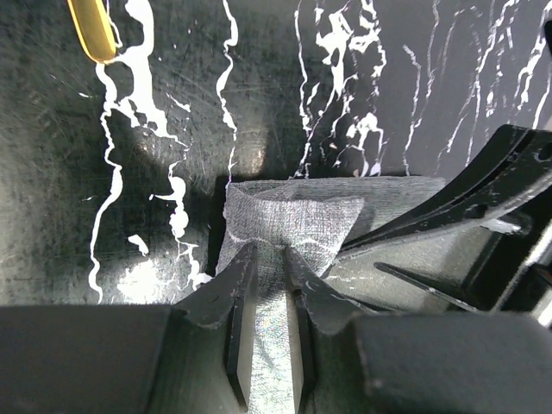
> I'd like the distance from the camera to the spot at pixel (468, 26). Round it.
Measured from the camera, the spot at pixel (468, 26) is 9 in away.
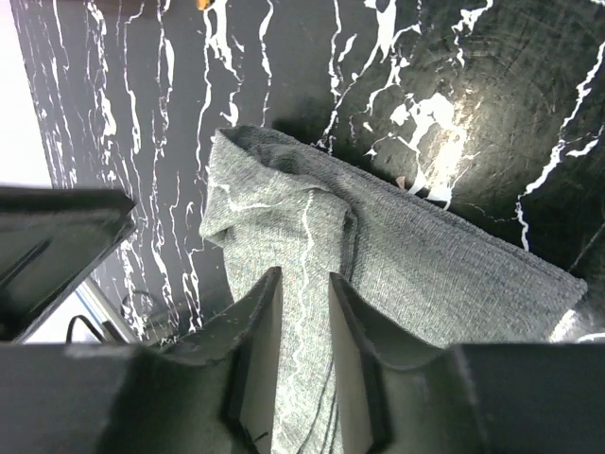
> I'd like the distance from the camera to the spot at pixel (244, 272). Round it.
Measured from the camera, the spot at pixel (244, 272) is 8 in away.
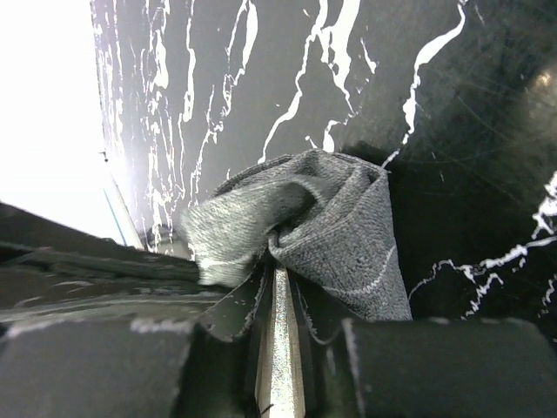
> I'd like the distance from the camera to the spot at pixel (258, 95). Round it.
Measured from the camera, the spot at pixel (258, 95) is 6 in away.
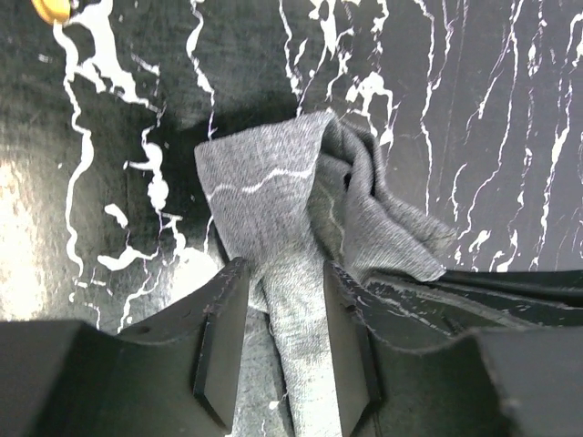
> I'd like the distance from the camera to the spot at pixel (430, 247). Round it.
Measured from the camera, the spot at pixel (430, 247) is 6 in away.
